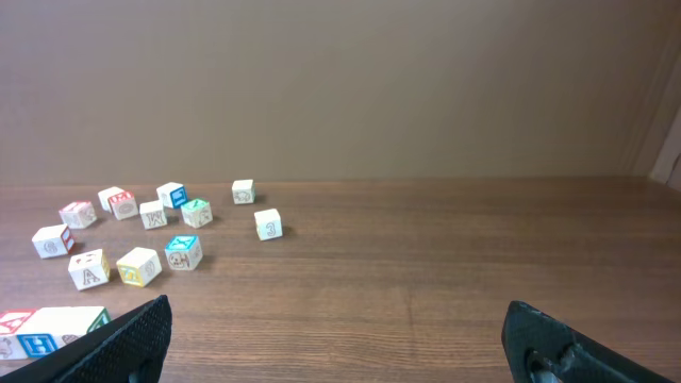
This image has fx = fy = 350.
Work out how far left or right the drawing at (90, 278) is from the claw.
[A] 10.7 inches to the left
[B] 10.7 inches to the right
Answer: [A]
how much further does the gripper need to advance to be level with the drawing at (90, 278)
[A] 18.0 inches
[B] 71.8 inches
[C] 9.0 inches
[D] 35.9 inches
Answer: [C]
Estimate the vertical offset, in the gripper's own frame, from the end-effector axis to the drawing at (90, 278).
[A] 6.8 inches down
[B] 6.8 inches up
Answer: [A]
